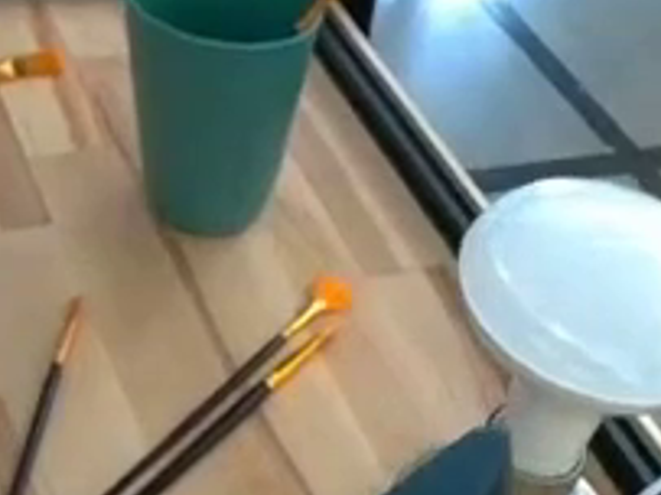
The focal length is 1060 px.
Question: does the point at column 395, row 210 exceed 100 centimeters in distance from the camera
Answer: No.

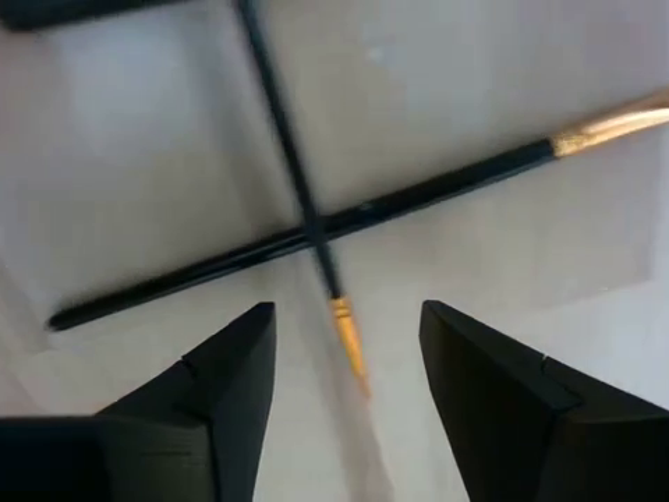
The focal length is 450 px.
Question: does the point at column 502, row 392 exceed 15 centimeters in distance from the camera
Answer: No.

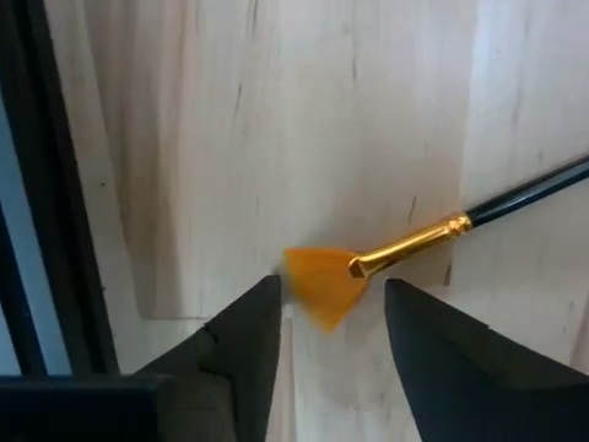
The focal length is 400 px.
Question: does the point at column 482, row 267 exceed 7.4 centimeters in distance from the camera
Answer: Yes.

